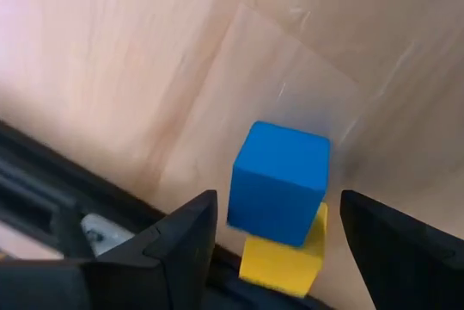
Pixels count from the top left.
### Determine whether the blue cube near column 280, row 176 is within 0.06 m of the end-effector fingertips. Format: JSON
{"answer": true}

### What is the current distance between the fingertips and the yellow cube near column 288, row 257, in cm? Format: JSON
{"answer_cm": 2.0}

